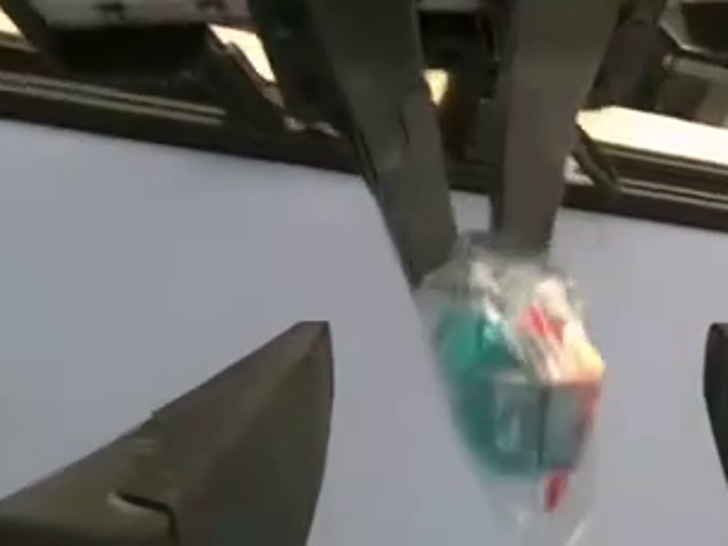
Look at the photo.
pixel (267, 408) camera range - 3 in
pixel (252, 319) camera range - 14 in
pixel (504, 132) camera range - 5 in
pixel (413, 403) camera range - 13 in
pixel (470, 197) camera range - 18 in
